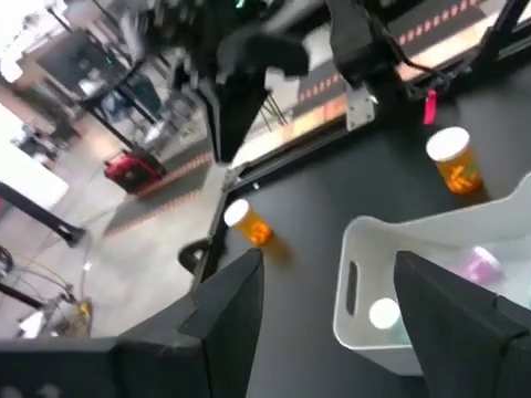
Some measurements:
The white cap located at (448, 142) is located 329 mm from the end effector's fingertips.
